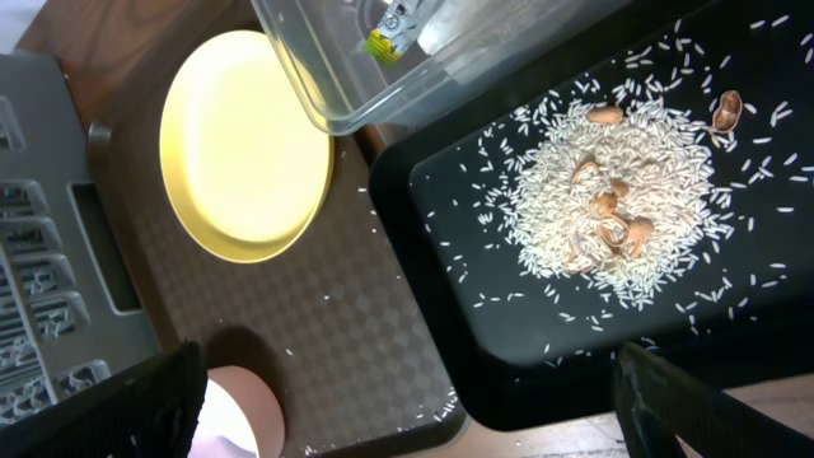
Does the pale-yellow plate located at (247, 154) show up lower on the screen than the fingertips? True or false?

false

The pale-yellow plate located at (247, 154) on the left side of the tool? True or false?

true

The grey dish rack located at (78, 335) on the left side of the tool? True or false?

true

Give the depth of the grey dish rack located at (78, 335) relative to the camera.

37.6 centimeters

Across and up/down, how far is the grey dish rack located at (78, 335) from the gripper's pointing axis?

left 30.0 centimeters, then down 17.5 centimeters

